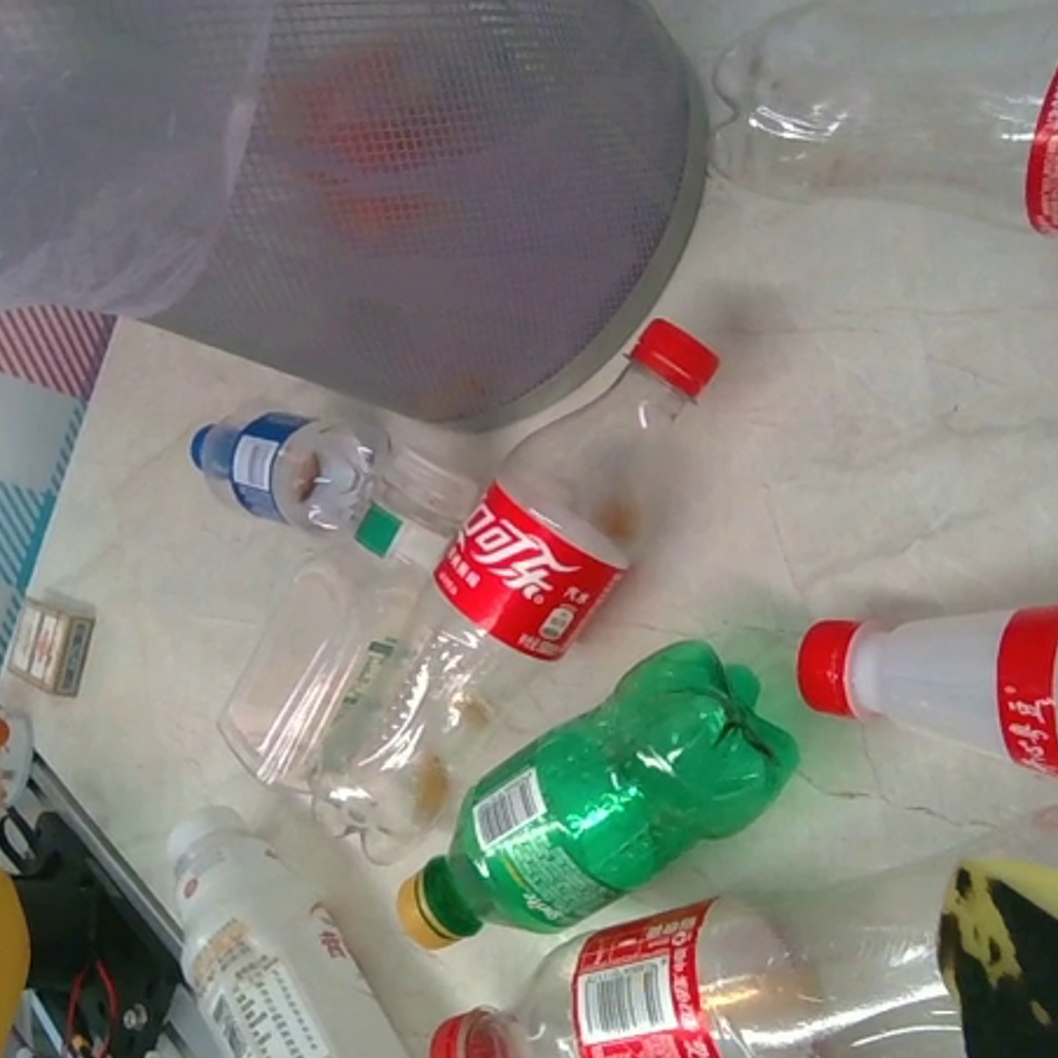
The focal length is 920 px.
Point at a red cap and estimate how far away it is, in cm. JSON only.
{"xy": [670, 352], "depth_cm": 32.8}
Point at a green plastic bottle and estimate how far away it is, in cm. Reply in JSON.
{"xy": [670, 766], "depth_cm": 27.8}
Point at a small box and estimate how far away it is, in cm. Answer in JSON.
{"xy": [50, 642], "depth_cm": 66.1}
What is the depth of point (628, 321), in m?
0.38
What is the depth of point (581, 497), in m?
0.35
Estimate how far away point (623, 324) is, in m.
0.38
